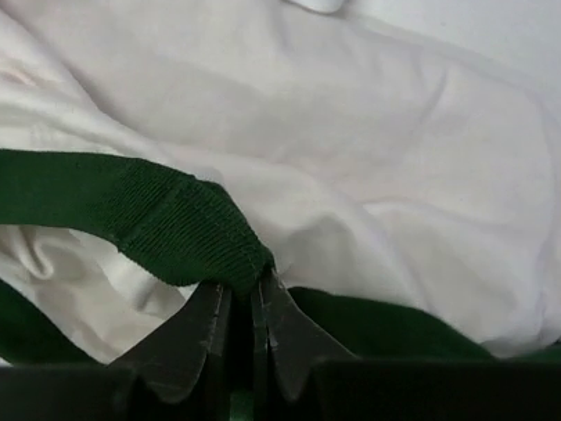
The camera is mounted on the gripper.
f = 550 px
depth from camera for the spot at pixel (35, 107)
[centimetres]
~17.3 centimetres
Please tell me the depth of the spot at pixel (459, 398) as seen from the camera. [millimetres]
~33 millimetres
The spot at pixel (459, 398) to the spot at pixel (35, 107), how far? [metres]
~0.173 metres
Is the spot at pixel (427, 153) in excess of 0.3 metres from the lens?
no
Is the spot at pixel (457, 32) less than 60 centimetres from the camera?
yes
